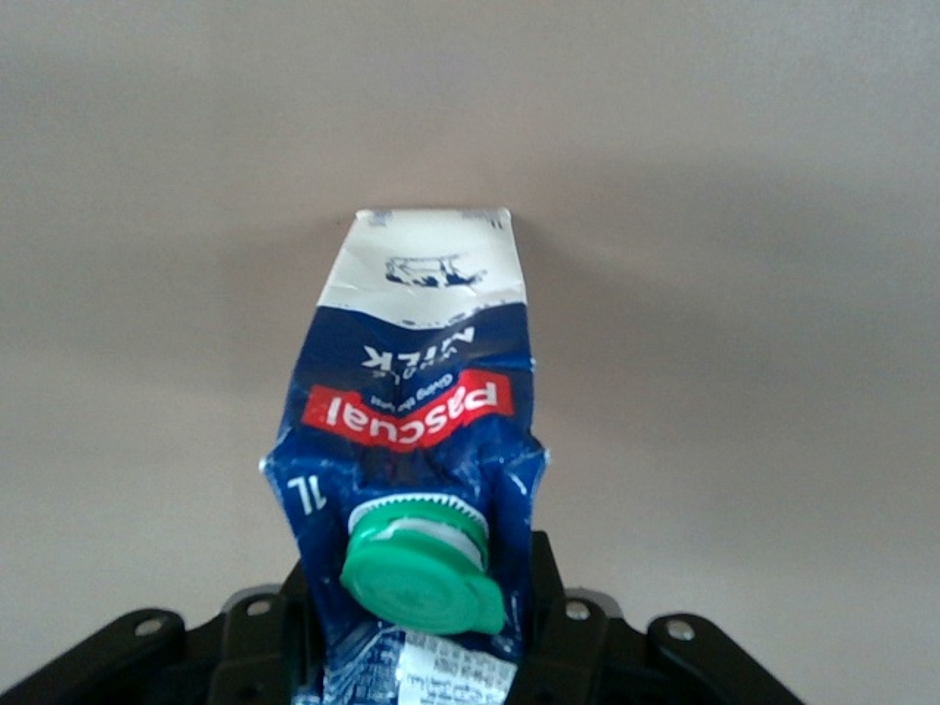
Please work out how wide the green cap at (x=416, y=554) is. Roughly 29 mm
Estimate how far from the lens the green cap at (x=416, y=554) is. Roughly 112 mm
